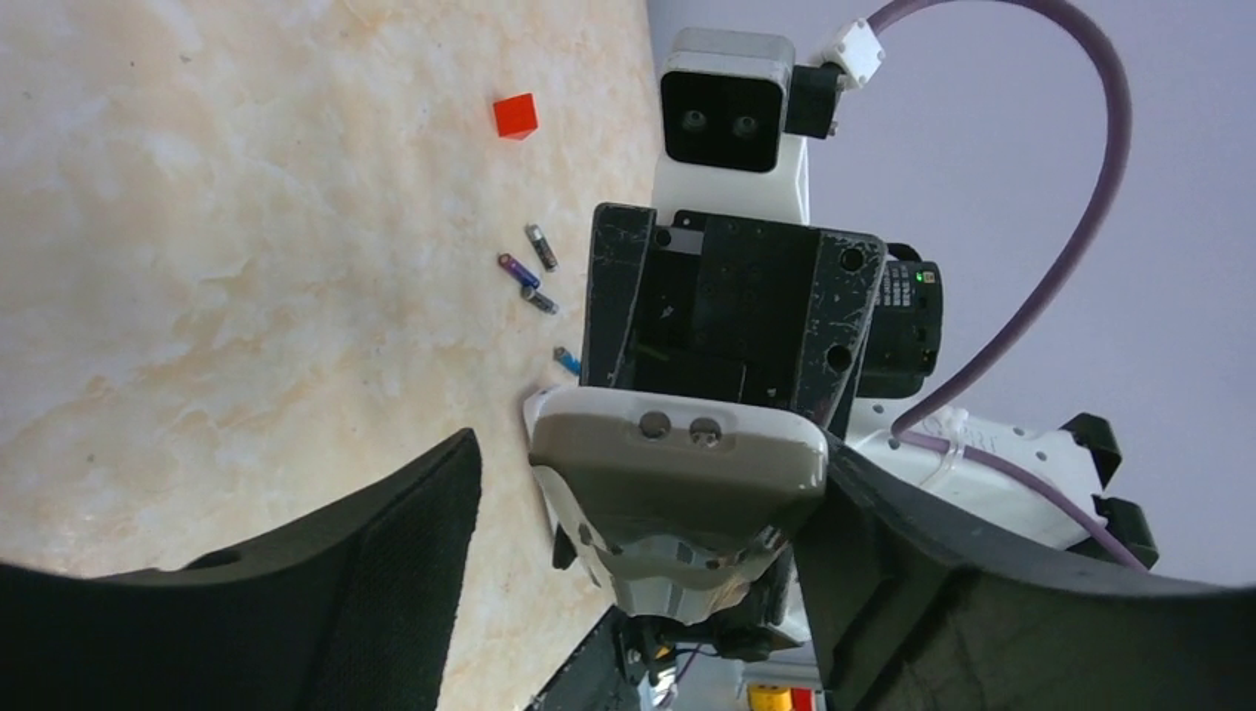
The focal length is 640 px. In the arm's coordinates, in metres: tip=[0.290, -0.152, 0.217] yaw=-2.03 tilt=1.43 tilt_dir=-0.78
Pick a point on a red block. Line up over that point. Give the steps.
Red block: pixel (511, 110)
Where the gripper would land: (118, 487)
Error right in the picture ≈ 0.175 m
Error up in the picture ≈ 0.300 m
Picture right, in the arm's axes = (cos(yaw), sin(yaw)) = (cos(-2.03), sin(-2.03)) = (-0.443, -0.896)
Picture up, in the arm's axes = (-sin(yaw), cos(yaw)) = (0.896, -0.443)
Move = error right · picture right + error up · picture up = 0.175 · (-0.443, -0.896) + 0.300 · (0.896, -0.443) = (0.191, -0.290) m
New position = tip + move = (0.290, -0.152) + (0.191, -0.290) = (0.481, -0.442) m
Length of the move = √(0.191² + (-0.290)²) = 0.347 m
Already lined up (within 0.02 m)? 0.347 ≥ 0.02, so no
